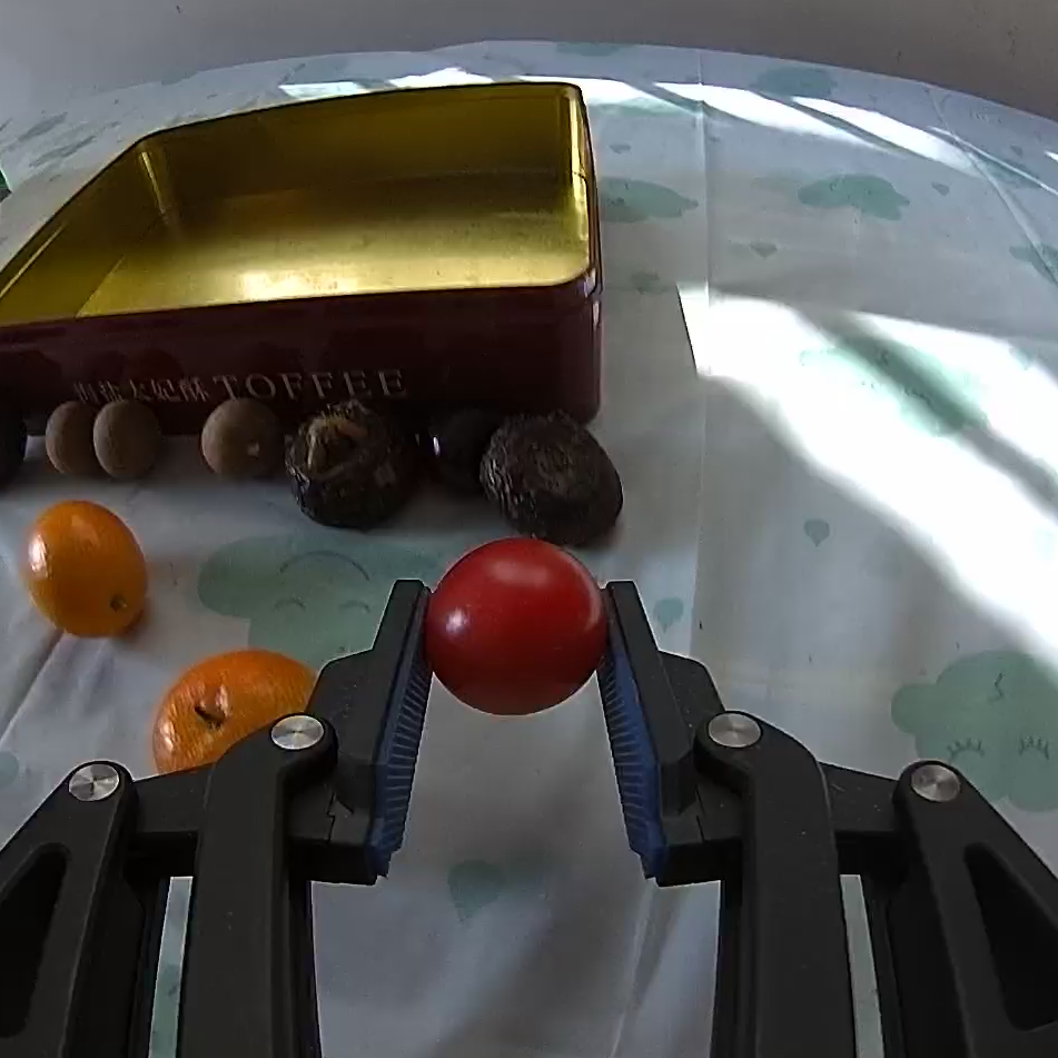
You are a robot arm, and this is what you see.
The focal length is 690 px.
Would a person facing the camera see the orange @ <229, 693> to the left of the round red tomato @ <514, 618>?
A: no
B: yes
A
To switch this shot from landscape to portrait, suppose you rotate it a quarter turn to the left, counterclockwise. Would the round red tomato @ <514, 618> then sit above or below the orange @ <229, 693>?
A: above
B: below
A
